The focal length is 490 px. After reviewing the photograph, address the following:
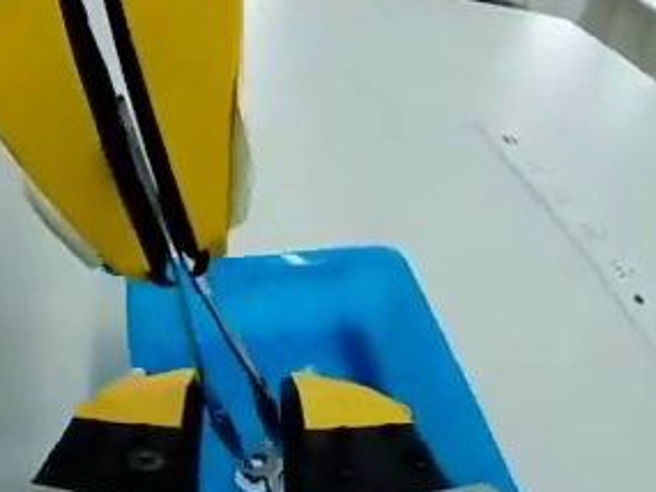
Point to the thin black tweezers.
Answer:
(130, 136)

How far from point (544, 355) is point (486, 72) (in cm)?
41.1

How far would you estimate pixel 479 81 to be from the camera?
0.526 metres

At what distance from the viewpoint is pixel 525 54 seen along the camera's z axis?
656 mm

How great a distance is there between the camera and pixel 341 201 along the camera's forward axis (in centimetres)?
32.5

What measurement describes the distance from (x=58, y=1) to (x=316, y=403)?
89 millimetres

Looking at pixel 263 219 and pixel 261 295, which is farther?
pixel 263 219

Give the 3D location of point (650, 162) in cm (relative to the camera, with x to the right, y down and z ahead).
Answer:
(38.8, -7.7, 48.2)

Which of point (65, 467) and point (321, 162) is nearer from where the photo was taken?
point (65, 467)

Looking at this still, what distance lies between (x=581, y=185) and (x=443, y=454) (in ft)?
1.047

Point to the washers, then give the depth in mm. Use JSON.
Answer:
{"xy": [265, 481], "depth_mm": 181}

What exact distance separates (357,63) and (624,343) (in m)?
0.381

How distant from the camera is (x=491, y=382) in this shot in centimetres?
24.4

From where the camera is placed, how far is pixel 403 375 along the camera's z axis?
213 mm

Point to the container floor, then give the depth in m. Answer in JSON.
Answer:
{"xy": [348, 306], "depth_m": 0.237}

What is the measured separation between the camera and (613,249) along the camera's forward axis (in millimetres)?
347

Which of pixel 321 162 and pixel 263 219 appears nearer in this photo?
pixel 263 219

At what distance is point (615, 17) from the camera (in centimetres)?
242.4

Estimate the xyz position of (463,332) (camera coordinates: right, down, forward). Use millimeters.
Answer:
(77, 50, 265)

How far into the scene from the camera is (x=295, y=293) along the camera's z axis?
22.1cm
